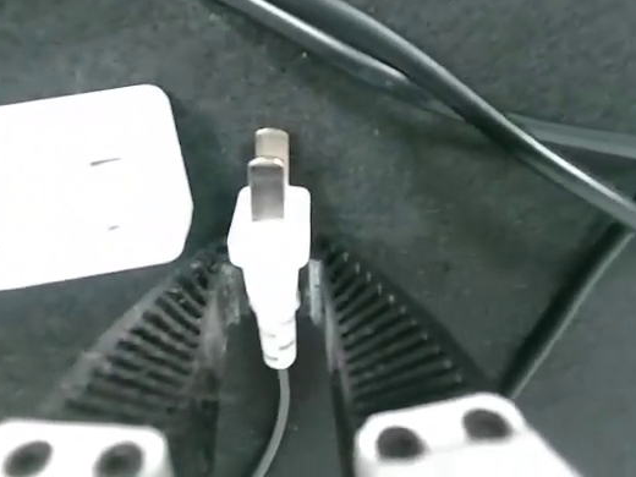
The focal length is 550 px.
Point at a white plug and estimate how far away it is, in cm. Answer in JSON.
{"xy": [268, 241], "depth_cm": 10.5}
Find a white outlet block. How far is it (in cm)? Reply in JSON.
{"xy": [62, 188], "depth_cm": 9.3}
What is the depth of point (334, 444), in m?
0.15
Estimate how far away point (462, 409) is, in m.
0.08
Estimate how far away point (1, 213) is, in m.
0.09
